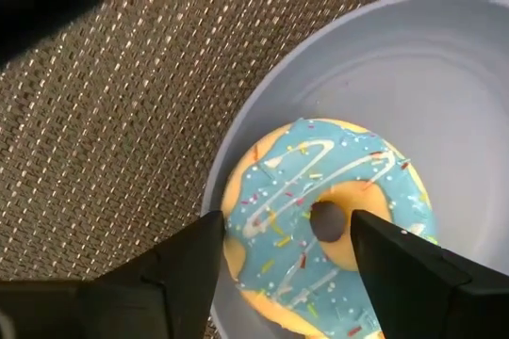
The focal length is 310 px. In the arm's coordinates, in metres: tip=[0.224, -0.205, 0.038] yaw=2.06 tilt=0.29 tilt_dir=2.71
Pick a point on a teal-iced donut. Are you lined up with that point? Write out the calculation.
Teal-iced donut: at (325, 221)
Spot straight below the gripper: (290, 226)
Gap right in the image ~ 0.017 m
Gap up in the image ~ -0.002 m
Image right, in the arm's axes = (cos(yaw), sin(yaw)) = (cos(2.06), sin(2.06)) = (-0.470, 0.883)
Image up, in the arm's axes = (-sin(yaw), cos(yaw)) = (-0.883, -0.470)
Move = gap right * image right + gap up * image up = 0.017 * (-0.470, 0.883) + (-0.002) * (-0.883, -0.470) = (-0.006, 0.016) m
Target = tip + move = (0.224, -0.205) + (-0.006, 0.016) = (0.218, -0.189) m
Length of the move = sqrt((-0.006)**2 + 0.016**2) = 0.017 m
Lined up (within 0.02 m)? 0.017 < 0.02, so yes
